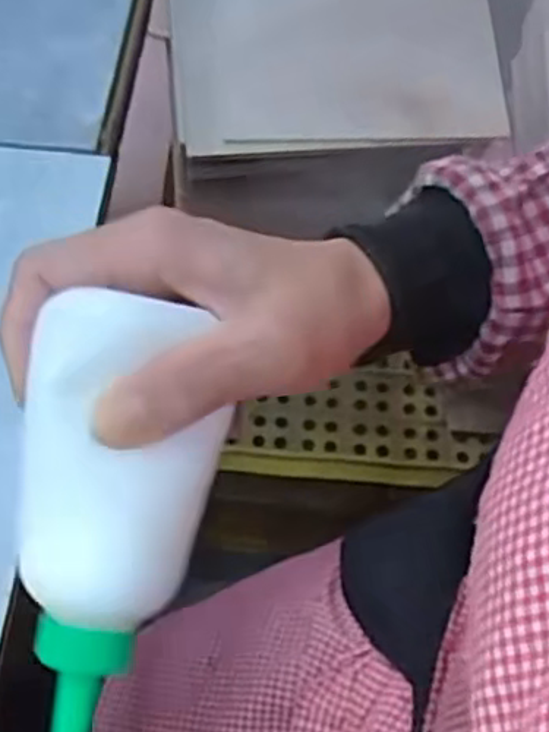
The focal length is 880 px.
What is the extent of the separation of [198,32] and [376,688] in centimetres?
38.0

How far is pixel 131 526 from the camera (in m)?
0.27

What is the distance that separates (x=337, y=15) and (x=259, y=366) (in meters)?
0.37

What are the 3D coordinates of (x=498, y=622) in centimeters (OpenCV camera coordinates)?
(5.5, 6.4, 22.3)

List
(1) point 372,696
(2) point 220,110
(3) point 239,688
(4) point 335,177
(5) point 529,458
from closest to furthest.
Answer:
(5) point 529,458
(1) point 372,696
(3) point 239,688
(2) point 220,110
(4) point 335,177

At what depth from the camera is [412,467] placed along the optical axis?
2.640 feet

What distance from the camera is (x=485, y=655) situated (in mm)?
225

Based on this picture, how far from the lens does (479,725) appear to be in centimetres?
22.2

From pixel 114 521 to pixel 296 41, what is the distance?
378mm

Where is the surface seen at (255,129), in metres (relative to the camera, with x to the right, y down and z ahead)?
(-0.012, -0.140, 0.517)

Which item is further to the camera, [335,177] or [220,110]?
[335,177]

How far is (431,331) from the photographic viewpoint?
1.118ft

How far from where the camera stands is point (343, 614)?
1.522 feet

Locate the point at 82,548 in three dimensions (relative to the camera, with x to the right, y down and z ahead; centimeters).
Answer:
(-5.9, 5.5, 26.5)

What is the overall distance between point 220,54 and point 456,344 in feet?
0.90

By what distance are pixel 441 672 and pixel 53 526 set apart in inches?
7.01

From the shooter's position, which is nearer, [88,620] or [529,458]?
[529,458]

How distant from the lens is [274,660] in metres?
0.46

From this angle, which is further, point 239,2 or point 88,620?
point 239,2

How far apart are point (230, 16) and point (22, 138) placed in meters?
0.16

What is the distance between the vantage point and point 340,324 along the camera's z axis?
0.933 ft

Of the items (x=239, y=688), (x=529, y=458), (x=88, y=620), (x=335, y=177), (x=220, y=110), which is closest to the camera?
(x=529, y=458)

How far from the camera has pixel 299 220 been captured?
0.63 meters
